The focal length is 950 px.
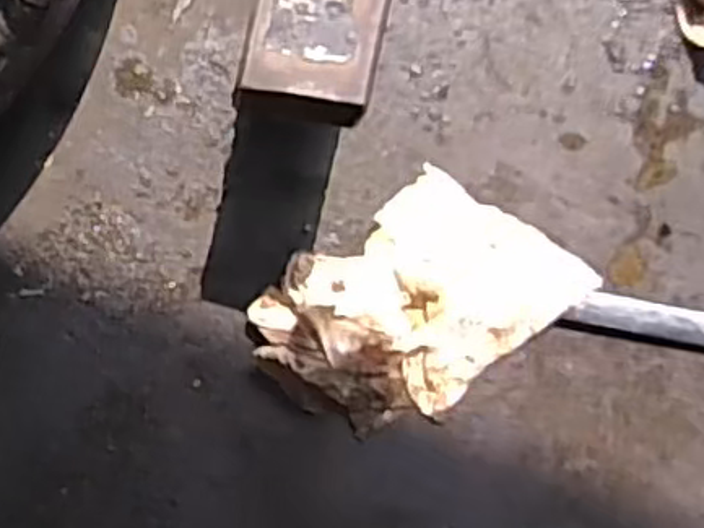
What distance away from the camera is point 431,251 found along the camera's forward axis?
0.592 meters

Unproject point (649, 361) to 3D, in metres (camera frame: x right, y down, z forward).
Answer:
(0.161, 0.057, 0.624)

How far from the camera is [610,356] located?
622mm

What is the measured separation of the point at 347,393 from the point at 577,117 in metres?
0.208

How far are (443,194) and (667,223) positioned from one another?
129 mm

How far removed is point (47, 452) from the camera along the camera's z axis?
0.581 metres

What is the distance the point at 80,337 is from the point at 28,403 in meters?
0.055

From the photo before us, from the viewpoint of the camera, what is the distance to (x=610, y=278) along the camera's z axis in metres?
0.620

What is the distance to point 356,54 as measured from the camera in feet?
1.462

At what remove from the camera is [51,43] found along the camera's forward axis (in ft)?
1.756

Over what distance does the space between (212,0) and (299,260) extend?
0.168 m

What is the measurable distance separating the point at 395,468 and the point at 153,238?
203 millimetres

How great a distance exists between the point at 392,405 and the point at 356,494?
5.9 cm

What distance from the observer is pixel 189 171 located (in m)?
0.589

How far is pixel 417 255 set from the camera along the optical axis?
59.0 centimetres

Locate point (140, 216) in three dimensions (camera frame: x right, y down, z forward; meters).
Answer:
(-0.130, -0.030, 0.585)

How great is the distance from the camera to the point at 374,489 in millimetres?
607

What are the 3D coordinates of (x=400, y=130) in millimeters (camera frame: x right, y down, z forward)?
(24, -79, 601)
